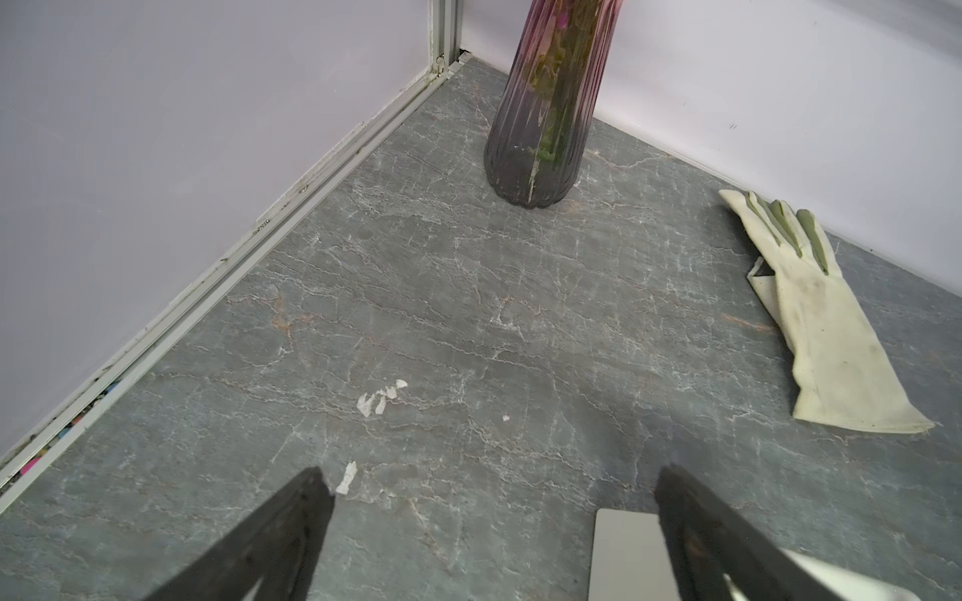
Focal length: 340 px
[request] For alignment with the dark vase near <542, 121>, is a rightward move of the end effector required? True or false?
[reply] true
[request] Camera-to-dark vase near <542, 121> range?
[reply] 29.7 cm
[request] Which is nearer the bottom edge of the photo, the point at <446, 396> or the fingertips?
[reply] the fingertips
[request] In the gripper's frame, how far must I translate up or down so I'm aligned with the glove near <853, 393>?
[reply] 12.9 cm down
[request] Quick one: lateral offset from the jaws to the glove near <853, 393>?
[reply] 34.3 cm right
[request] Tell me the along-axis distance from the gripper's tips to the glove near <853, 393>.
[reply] 17.9 cm
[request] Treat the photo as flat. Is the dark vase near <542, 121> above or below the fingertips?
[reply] above
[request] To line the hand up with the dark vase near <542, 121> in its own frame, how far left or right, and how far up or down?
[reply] 5.1 cm right; 8.2 cm up
